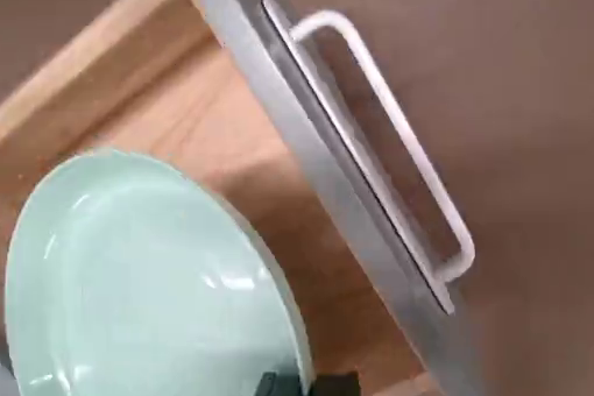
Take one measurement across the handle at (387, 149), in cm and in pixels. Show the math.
Real span ≈ 16.3 cm
Opposite edges: (309, 16), (461, 274)
Span in pixels = √((461 - 309)² + (274 - 16)²) = 299 px
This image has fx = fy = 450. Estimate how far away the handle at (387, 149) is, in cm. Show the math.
Distance = focal length × real span / span in pixels = 450 × 16.3 / 299 = 24.5 cm
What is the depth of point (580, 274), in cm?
51.3
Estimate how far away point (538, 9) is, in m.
0.428
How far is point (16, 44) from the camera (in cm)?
51.8
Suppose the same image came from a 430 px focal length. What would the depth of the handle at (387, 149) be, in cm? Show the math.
Distance = focal length × real span / span in pixels = 430 × 16.3 / 299 = 23.4 cm
